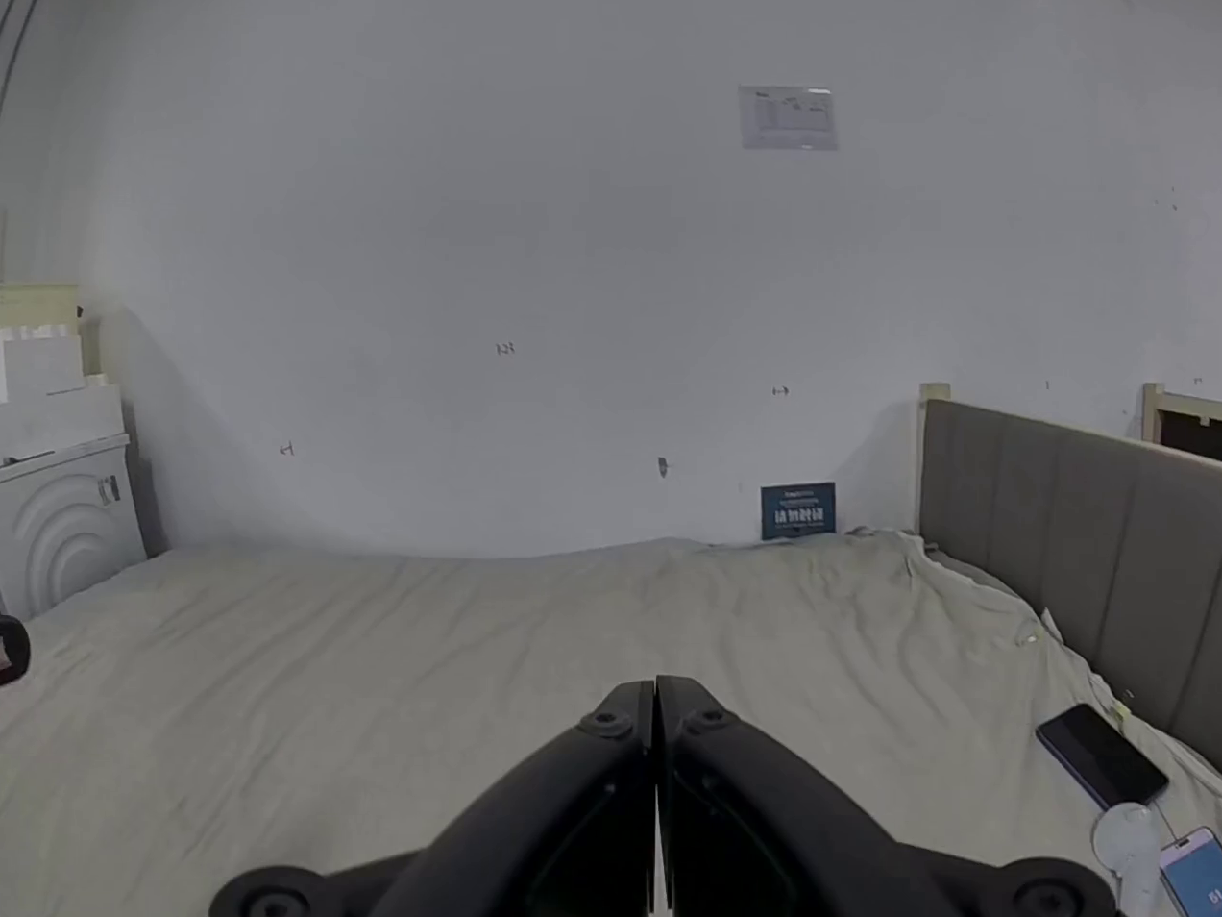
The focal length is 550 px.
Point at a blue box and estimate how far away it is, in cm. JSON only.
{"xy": [801, 509], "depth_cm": 124.6}
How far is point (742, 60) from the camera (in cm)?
106.8
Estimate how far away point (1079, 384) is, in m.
1.197
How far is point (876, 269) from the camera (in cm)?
115.7
